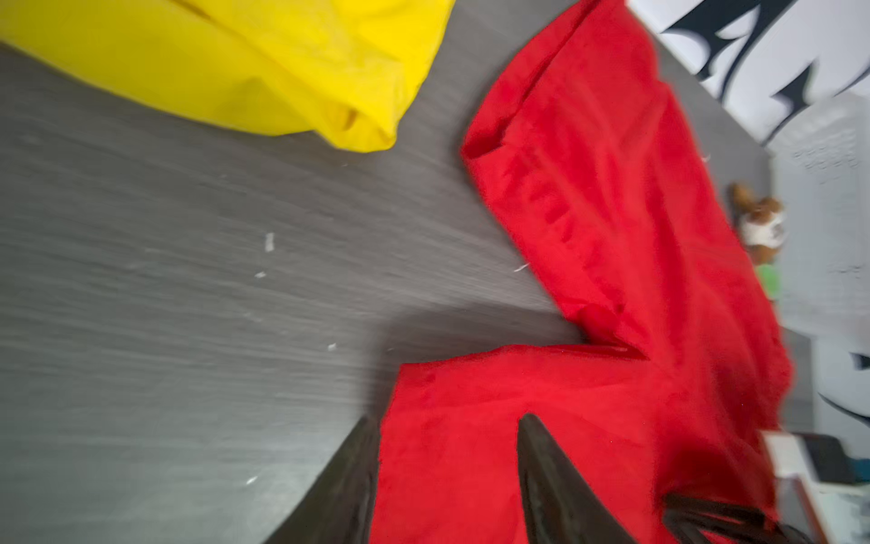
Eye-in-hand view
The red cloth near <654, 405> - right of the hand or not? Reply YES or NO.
YES
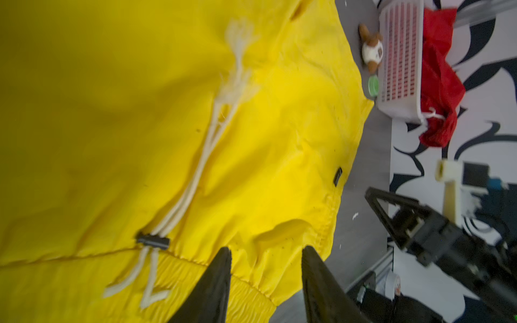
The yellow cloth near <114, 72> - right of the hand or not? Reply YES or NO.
NO
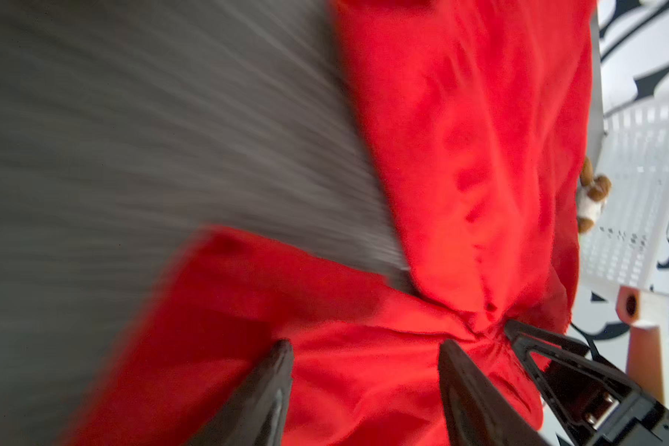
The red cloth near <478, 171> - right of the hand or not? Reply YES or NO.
YES
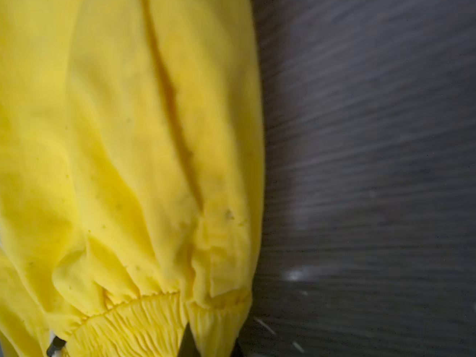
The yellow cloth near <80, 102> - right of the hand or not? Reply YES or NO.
NO
